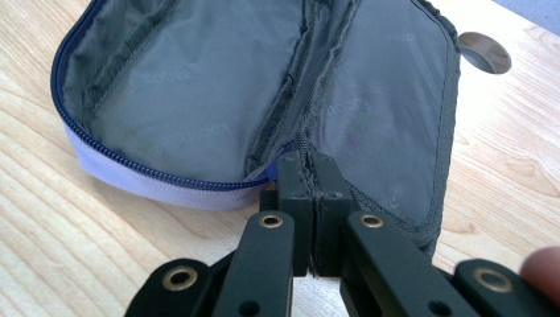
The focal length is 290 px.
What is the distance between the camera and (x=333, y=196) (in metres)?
0.080

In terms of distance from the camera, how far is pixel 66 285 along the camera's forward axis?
0.402ft

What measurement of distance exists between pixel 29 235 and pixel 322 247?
0.441 ft

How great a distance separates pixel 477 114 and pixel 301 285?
0.180 m

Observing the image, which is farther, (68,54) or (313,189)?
(68,54)

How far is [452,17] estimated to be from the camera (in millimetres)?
262

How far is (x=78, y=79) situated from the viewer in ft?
0.445

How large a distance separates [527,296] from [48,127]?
0.658ft

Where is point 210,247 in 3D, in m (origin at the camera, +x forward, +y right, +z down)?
(0.139, -0.033, 0.043)

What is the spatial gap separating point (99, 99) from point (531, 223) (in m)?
0.259

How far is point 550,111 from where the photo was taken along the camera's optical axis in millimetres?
224

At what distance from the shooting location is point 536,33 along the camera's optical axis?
272 millimetres

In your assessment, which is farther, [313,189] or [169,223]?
[169,223]

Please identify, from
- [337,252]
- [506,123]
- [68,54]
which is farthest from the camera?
[506,123]

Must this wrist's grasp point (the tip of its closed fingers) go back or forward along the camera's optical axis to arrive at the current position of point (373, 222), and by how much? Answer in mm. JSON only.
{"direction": "back", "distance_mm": 40}

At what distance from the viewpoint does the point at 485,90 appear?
0.733ft

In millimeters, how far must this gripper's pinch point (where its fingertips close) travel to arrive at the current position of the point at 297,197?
33

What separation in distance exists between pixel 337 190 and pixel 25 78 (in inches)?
7.41

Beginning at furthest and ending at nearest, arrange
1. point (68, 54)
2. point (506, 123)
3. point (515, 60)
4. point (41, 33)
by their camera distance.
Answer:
point (515, 60) → point (506, 123) → point (41, 33) → point (68, 54)

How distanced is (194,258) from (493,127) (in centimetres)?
21.9

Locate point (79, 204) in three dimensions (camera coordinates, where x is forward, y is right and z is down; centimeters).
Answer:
(13.8, -9.7, 2.2)

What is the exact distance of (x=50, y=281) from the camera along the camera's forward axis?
0.122 m

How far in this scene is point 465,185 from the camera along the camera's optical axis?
0.180 meters

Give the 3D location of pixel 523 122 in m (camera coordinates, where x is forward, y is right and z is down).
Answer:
(0.215, 0.184, -0.027)

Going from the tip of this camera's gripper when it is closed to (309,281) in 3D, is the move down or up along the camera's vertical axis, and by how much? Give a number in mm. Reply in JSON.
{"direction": "down", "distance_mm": 54}

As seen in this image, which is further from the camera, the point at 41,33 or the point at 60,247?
the point at 41,33

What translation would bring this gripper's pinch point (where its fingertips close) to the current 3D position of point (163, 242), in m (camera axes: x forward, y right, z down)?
(0.024, -0.064, 0.034)
